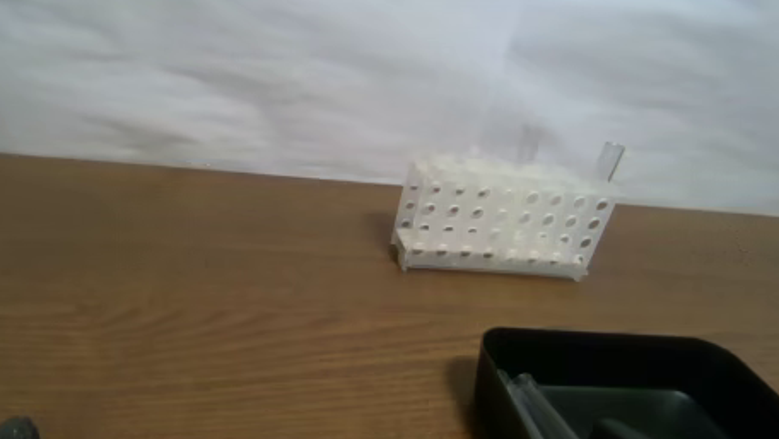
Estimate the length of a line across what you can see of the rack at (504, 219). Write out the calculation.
True size ≈ 18.6 cm
Edge pixels: (401, 200), (610, 212)
Size in pixels = √((610 − 401)² + (212 − 200)²) = 209 px
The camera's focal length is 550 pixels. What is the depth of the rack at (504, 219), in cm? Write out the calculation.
Depth = focal length × true size ÷ size in pixels = 550 × 18.6 ÷ 209 = 48.9 cm
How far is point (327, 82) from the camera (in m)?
0.588
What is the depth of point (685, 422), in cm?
36.8
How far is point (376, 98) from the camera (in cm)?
60.3
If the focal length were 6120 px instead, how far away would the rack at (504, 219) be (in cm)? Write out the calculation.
Depth = focal length × true size ÷ size in pixels = 6120 × 18.6 ÷ 209 = 544.7 cm
